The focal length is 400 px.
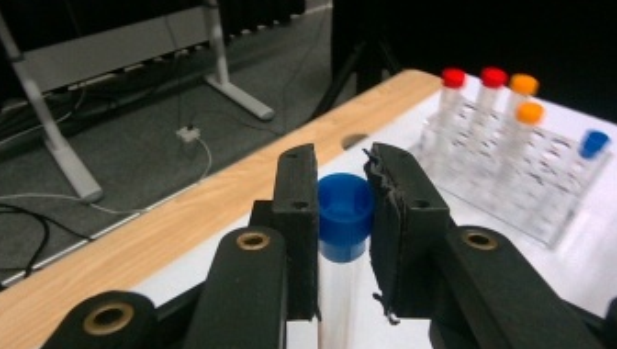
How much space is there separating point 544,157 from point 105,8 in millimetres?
1867

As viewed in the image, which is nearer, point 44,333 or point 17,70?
point 44,333

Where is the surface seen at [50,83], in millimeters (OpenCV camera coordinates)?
(-940, -332, 1428)

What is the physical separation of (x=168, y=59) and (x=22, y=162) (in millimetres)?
948

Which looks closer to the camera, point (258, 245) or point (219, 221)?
point (258, 245)

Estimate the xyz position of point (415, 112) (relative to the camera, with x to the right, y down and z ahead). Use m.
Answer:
(0.151, -0.087, 0.562)

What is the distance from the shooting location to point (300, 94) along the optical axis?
186.9 cm

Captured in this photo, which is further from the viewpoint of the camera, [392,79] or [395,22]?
[395,22]

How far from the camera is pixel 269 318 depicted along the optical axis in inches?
2.16

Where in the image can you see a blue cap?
(344, 213)

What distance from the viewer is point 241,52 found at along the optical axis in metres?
2.256

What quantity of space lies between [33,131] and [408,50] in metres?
1.549

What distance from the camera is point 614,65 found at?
2.717 ft

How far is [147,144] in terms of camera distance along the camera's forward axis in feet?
5.149

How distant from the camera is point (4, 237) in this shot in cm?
121.2

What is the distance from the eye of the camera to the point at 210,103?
1.806 metres

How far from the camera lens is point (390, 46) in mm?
1507

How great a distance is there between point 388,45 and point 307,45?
91.1 centimetres
